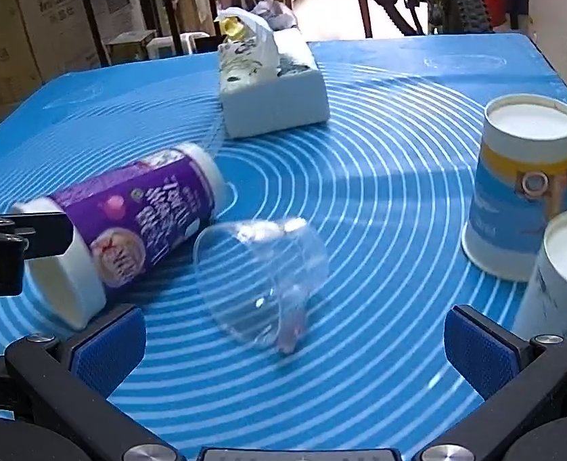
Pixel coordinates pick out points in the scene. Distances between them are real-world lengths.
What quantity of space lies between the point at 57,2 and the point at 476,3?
2.519 ft

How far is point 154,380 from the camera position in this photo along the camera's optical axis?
24.7 cm

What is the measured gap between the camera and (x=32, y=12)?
806 millimetres

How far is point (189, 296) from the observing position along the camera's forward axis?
0.962ft

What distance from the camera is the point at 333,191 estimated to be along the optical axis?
1.148 feet

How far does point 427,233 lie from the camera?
302mm

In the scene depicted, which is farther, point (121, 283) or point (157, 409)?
point (121, 283)

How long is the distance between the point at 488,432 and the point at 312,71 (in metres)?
0.375

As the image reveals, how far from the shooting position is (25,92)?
2.953 feet

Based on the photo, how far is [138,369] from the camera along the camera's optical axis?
25.3 cm

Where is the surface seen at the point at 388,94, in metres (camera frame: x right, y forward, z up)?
(0.098, 0.459, 0.128)

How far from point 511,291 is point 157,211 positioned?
0.203 metres

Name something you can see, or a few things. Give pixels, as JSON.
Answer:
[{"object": "clear plastic cup", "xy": [264, 281]}]

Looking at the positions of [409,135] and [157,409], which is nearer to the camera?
[157,409]

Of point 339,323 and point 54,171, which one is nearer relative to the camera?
point 339,323

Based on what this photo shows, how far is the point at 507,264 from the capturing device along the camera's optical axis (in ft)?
0.833

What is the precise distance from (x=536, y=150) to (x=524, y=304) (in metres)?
0.079

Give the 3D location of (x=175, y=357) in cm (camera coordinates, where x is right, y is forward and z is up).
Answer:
(-5.7, 25.8, -6.7)
